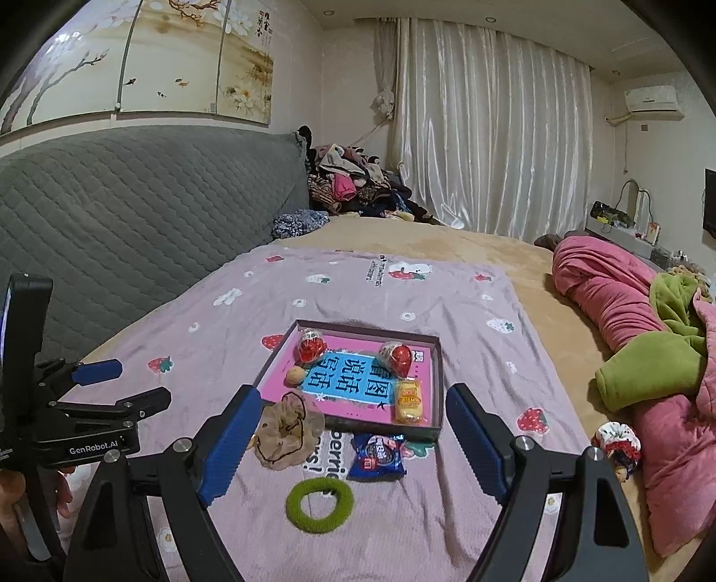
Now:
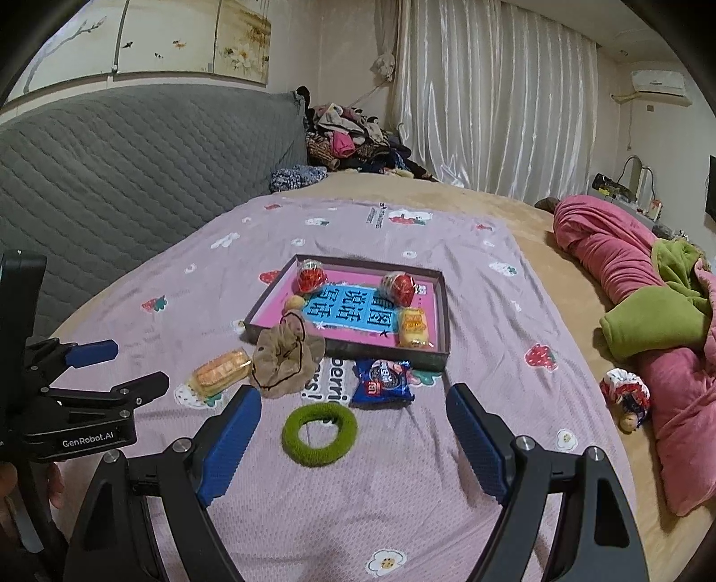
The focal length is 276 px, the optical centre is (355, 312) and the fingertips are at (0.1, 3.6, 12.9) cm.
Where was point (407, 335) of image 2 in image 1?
[403, 410]
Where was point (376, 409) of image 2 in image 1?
[371, 482]
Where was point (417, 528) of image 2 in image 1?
out of view
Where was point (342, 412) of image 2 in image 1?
[339, 486]
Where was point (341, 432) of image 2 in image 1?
[339, 503]
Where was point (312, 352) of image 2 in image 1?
[312, 427]
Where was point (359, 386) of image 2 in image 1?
[356, 461]
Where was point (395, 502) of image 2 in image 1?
[386, 565]
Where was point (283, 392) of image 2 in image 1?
[286, 465]
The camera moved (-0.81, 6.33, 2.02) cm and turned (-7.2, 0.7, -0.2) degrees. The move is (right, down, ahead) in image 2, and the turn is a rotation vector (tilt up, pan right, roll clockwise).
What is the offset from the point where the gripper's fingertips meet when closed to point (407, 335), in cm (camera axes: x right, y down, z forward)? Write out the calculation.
In image 1: (403, 410)
Lens distortion: too large to triangulate
Depth by eye ≈ 38.2 cm
Right of the camera ≈ 7.4 cm
Down from the camera ≈ 3.3 cm
From the fingertips = (right, down, depth) - fingertips = (7.4, 3.3, 38.2) - (0.1, 3.6, 12.9) = (7.3, -0.3, 25.3) cm
Between the fingers? no
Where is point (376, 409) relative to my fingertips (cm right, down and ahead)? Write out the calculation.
In image 1: (371, 482)
Lens distortion: too large to triangulate
Depth by eye ≈ 30.9 cm
Right of the camera ≈ 2.5 cm
Down from the camera ≈ 11.3 cm
From the fingertips = (right, down, depth) - fingertips = (2.5, 11.3, 30.9) - (0.1, 3.6, 12.9) = (2.4, 7.7, 18.0) cm
Between the fingers? no
